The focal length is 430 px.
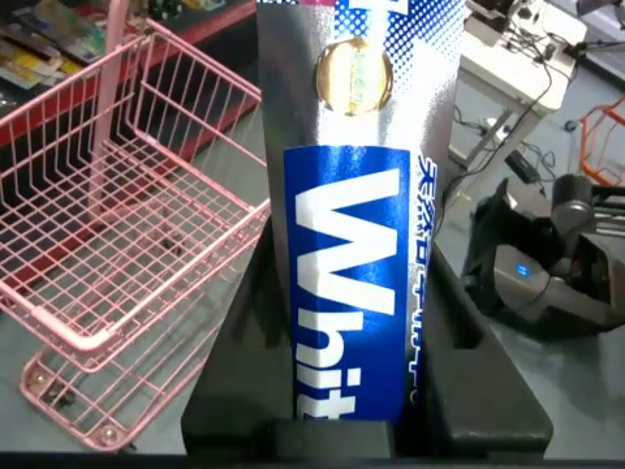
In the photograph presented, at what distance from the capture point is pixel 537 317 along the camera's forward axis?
145.4 cm

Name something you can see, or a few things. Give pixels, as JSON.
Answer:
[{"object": "long blue-and-white toothpaste box", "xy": [361, 223]}]

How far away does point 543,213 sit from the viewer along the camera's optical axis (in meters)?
1.657

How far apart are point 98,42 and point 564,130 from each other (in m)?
2.630

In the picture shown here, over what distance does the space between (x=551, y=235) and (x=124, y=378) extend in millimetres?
1501

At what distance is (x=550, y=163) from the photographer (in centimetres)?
237.4

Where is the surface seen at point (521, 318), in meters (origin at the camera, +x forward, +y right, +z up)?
(1.522, 0.733, -0.297)

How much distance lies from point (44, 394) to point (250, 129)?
112.0 cm

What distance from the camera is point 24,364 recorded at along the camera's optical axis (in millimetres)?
1037

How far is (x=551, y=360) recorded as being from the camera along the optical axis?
155.7 cm

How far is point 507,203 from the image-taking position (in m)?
1.646

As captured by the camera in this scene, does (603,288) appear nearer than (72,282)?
No

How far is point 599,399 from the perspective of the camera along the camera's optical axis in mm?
1539

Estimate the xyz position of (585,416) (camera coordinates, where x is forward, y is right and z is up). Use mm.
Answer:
(1478, 931, -622)

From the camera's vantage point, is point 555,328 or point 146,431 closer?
point 146,431

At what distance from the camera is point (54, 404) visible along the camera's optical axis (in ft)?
3.045

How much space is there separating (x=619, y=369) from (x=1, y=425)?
200.2 cm
